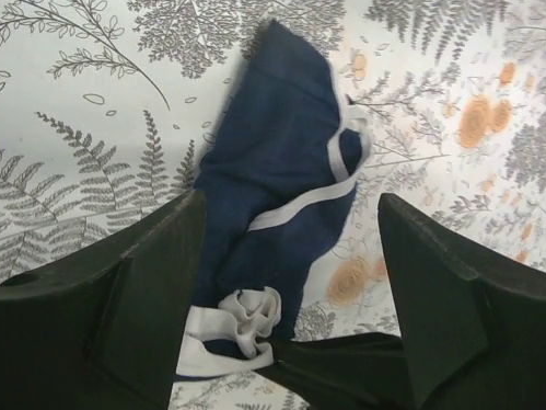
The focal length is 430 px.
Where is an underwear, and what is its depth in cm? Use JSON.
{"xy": [282, 169], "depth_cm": 23.9}
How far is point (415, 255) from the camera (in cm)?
10.6
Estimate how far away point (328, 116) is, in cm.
25.1
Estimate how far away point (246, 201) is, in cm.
23.0
